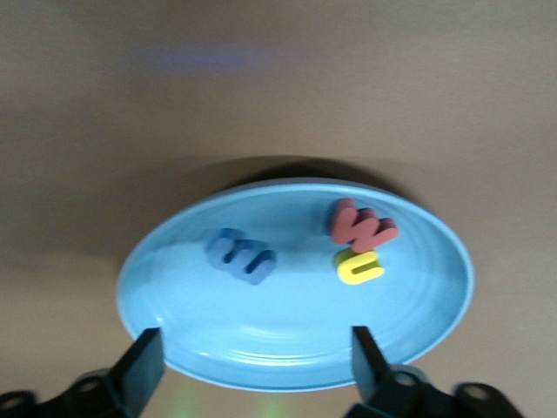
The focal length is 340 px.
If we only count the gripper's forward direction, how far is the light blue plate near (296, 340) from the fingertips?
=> ~3 inches
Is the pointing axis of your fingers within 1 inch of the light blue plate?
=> no
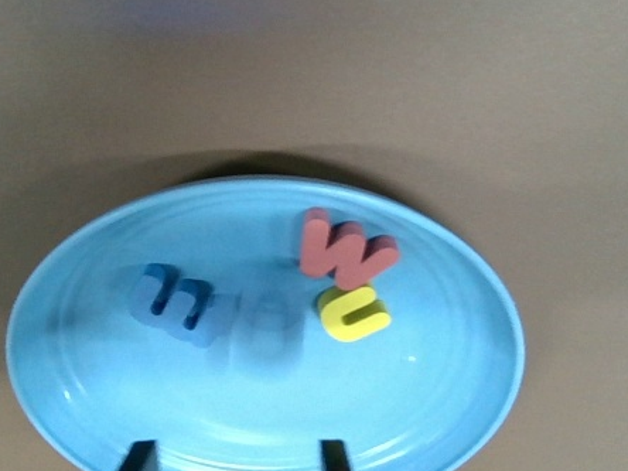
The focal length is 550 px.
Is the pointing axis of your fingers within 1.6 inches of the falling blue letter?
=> yes
